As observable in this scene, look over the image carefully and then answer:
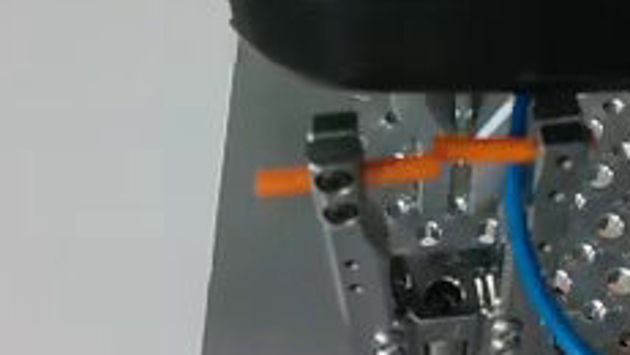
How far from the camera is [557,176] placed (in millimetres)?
94

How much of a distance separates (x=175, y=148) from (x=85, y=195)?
37mm

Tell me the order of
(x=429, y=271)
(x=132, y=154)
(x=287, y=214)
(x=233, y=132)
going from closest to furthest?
(x=429, y=271), (x=287, y=214), (x=233, y=132), (x=132, y=154)

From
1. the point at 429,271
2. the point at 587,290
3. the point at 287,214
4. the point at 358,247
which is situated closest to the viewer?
the point at 358,247

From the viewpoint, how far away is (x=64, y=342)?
0.29 meters

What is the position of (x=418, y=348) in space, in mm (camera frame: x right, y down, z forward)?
(17, 28, 137)

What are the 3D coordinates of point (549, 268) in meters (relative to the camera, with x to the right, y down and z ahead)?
(0.075, 0.029, 0.261)

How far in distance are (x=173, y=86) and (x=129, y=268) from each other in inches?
3.43

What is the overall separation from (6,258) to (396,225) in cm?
14.4

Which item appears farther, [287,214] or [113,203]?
[113,203]

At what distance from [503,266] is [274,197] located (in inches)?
6.86

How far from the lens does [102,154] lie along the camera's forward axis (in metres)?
0.34

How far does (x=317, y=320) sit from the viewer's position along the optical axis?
0.26m

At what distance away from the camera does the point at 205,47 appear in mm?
365

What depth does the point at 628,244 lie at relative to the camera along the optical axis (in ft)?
0.86

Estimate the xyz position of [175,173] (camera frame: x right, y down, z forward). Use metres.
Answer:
(-0.053, -0.002, 0.326)

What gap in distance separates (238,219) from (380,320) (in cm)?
16.7

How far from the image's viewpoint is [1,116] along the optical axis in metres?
0.36

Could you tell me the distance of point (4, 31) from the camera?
1.278 feet

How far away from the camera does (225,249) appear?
0.28 metres

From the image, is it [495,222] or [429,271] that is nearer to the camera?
[429,271]

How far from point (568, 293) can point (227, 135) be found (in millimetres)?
134
